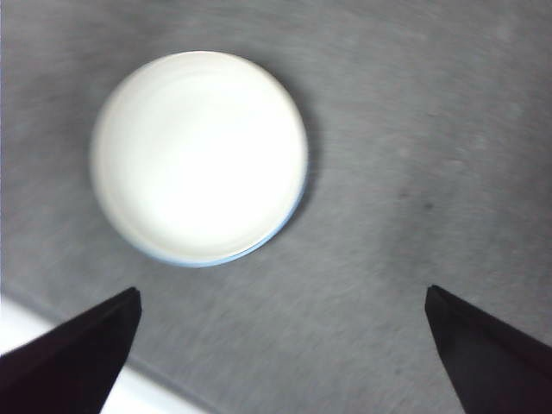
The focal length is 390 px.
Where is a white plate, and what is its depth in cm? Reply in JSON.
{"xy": [198, 154], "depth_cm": 39.2}
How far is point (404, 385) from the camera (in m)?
0.335
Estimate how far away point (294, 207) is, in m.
0.352
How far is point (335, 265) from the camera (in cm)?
36.1
